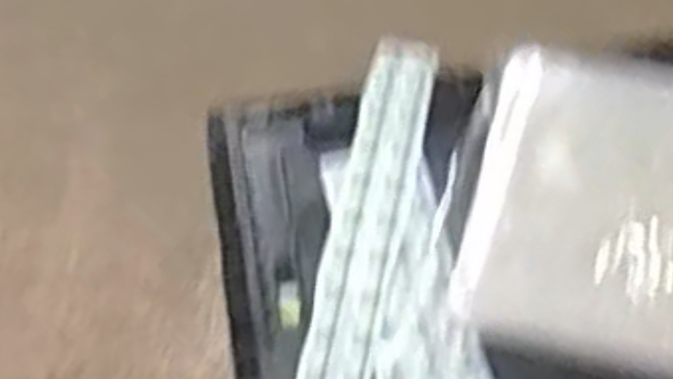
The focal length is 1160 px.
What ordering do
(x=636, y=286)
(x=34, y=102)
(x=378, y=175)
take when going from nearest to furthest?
(x=636, y=286) → (x=378, y=175) → (x=34, y=102)

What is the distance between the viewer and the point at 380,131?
2.371 feet

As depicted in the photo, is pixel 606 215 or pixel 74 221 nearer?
pixel 606 215

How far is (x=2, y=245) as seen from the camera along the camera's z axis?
1774mm

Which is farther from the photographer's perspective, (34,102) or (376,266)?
(34,102)

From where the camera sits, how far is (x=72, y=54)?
1.95 meters

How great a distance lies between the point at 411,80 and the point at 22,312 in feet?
3.52

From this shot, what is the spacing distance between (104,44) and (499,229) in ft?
4.52

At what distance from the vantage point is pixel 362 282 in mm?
663

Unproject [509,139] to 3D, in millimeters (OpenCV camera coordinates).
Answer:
(106, -30, 704)

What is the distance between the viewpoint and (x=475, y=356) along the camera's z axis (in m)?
0.63

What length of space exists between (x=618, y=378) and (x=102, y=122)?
1.36 meters

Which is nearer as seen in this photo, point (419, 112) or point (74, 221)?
point (419, 112)

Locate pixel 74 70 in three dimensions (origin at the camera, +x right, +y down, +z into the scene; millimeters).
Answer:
(-433, -197, 1936)

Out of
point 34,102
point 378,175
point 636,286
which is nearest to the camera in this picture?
point 636,286

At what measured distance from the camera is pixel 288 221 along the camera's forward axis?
69.5 centimetres

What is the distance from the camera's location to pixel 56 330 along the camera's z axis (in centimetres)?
166.2

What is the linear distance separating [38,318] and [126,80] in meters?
0.43

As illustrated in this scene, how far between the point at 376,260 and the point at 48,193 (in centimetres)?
123.3

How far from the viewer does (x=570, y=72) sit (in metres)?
0.74

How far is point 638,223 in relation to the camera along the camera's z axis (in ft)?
2.11

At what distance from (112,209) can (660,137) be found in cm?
119.8

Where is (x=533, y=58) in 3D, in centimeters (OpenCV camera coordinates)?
(12.4, -8.2, 72.5)
